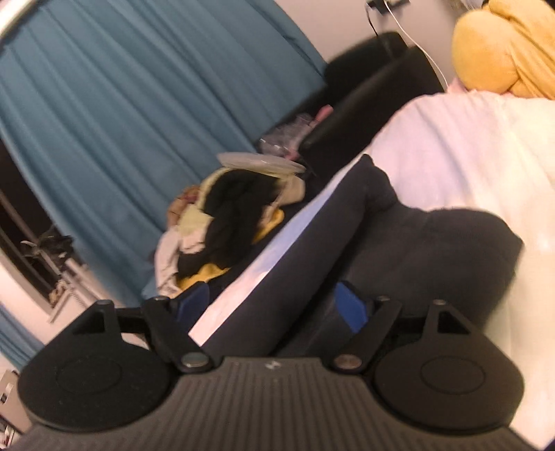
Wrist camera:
[request] What is the depth value of the pink cover near x=468, y=146, in cm? Answer in a sentence.
[reply] I'd say 23.5 cm.
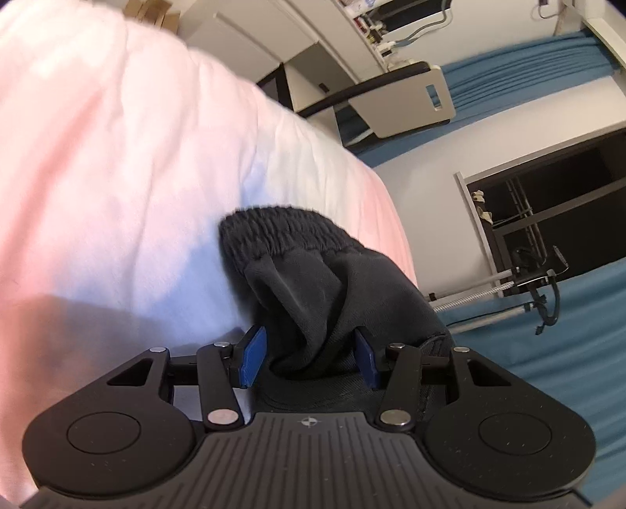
[request] What is the depth value of the pale pink-white cover near x=129, y=165, in cm? Answer in a sentence.
[reply] I'd say 14.4 cm.
